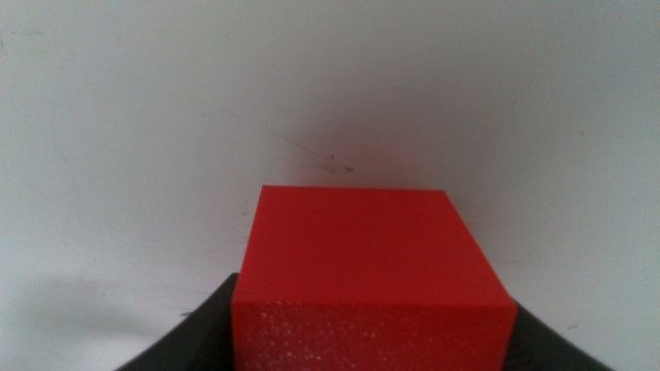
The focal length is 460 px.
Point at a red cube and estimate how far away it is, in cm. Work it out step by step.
Location: (369, 293)
Edges: (238, 278), (497, 278)
Apparent span = 497 - 238 = 259 px
Real span ≈ 4.8 cm
Distance from the camera = focal length × real span / apparent span = 460 × 4.8 / 259 = 8.5 cm
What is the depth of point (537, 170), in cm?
12.1
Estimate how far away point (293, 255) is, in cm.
8.9
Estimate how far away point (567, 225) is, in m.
0.126
